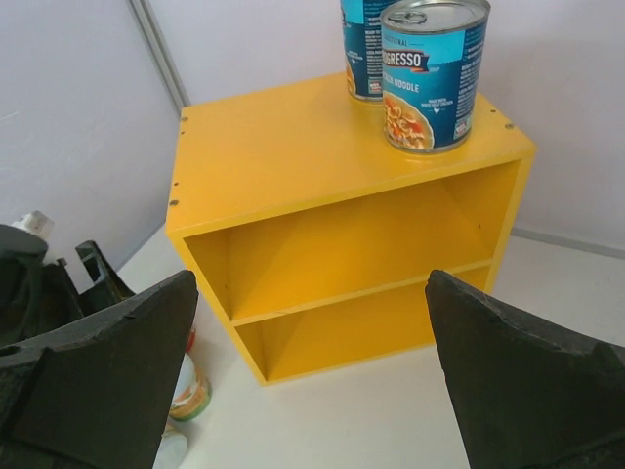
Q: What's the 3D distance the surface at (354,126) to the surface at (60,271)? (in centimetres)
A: Around 35.1 cm.
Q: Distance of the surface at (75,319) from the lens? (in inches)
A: Around 15.6 in.
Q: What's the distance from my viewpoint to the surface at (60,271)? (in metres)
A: Around 0.402 m.
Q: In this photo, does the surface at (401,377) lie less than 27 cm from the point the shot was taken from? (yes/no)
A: No.
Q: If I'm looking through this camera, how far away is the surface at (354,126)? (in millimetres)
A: Around 412 mm.
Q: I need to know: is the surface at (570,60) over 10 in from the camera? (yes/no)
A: Yes.
